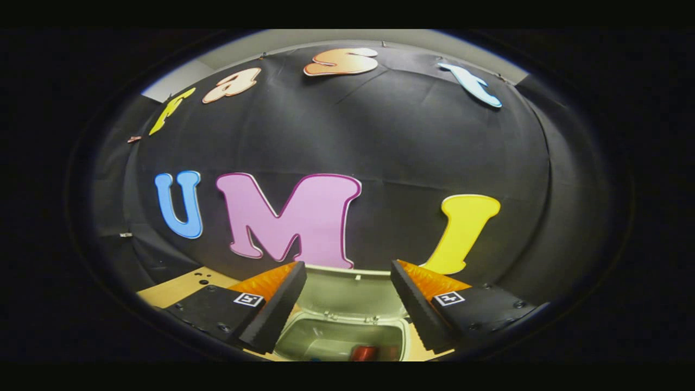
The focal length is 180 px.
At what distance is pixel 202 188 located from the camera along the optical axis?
14.55 inches

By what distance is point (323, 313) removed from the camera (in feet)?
0.863

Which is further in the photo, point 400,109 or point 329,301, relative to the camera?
point 400,109

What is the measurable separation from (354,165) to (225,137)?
0.350 m

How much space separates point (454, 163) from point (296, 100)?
383 millimetres

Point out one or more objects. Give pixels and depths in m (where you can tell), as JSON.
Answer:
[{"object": "lid", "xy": [350, 290], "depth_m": 0.210}, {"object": "pop can", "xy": [364, 353]}]

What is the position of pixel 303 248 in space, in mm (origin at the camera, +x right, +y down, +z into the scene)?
(-105, 131, 388)

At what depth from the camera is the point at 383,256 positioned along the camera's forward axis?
14.92 inches

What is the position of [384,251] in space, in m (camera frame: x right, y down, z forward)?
(0.086, 0.134, 0.375)

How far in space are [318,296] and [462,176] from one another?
1.271 feet

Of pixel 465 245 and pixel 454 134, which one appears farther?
pixel 465 245

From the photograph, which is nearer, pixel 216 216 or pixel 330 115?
pixel 330 115

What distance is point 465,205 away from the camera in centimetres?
32.2

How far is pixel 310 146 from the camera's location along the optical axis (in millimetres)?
331

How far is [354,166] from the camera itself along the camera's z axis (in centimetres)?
33.3

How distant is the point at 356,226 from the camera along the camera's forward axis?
36.1cm

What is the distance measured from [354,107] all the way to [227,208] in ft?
1.378

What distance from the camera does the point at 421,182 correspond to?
1.069 feet
